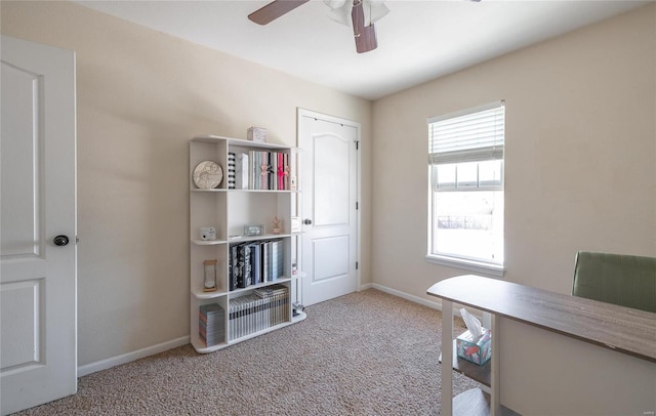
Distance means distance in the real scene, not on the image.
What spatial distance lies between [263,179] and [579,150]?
2554mm

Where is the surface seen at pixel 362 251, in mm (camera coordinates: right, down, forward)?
(455, 578, 3707)

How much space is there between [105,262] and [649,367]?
9.35 ft

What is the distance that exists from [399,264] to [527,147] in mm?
1809

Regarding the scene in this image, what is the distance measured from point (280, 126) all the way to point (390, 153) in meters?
1.43

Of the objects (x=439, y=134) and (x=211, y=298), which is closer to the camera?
(x=211, y=298)

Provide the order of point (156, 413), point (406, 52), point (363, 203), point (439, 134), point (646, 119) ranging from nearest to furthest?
point (156, 413) < point (646, 119) < point (406, 52) < point (439, 134) < point (363, 203)

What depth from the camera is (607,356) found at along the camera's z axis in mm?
957

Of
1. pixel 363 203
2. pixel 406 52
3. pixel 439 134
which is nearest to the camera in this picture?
pixel 406 52

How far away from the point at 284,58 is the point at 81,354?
111 inches

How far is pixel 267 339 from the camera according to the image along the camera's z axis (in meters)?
2.41

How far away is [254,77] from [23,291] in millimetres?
2319

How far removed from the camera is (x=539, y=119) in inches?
92.0

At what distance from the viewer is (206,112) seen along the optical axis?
8.04 ft

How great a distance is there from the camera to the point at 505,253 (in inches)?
100

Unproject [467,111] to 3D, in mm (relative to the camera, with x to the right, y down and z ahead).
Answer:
(1385, -959, 2768)

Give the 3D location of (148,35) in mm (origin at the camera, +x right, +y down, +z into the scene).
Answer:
(-1380, -1325, 2145)

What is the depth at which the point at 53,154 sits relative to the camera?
66.0 inches

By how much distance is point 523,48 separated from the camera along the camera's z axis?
2414 mm

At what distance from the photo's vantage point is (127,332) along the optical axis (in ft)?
6.90

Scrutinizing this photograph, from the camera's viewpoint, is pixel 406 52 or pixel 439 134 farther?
pixel 439 134

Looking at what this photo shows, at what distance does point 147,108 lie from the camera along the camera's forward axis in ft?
7.09

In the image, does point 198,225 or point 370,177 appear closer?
point 198,225
